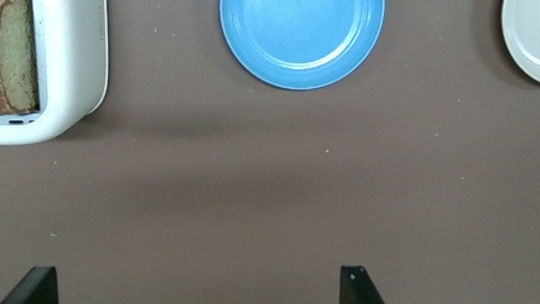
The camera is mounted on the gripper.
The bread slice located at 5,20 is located 31.1 centimeters from the end effector's fingertips.
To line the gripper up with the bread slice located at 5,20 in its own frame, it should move 17.4 centimeters left and 10.3 centimeters up.
